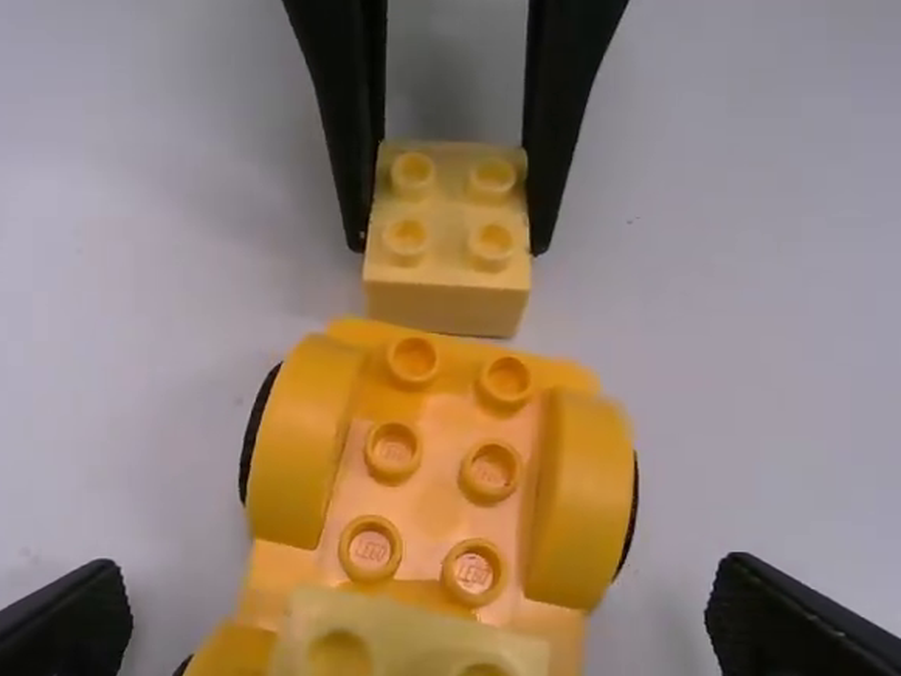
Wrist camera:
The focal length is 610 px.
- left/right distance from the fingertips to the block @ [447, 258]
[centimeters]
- right: 0.5 centimeters
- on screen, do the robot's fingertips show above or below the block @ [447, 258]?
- below
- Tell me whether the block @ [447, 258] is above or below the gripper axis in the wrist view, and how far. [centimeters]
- up: 4.2 centimeters
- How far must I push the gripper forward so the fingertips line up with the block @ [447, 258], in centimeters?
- 4.2 centimeters
